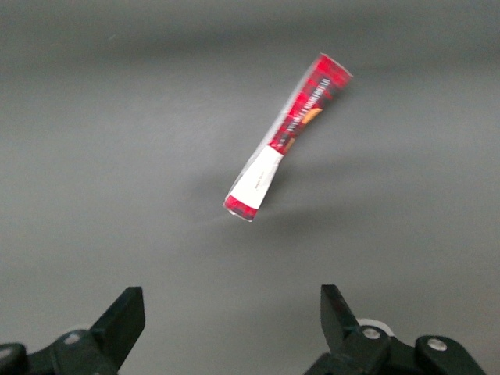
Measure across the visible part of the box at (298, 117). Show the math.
True size ~ 21.2 cm
Edge pixels: (231, 213), (337, 62)
Apparent size = sqrt((337 - 231)**2 + (213 - 62)**2) = 184 px
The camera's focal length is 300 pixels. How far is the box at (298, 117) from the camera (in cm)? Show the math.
Depth = focal length * true size / apparent size = 300 * 21.2 / 184 = 34.6 cm
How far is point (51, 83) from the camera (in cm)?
43.0
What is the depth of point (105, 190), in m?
0.462
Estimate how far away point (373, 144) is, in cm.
45.8
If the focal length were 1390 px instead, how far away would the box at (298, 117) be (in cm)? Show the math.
Depth = focal length * true size / apparent size = 1390 * 21.2 / 184 = 160.2 cm
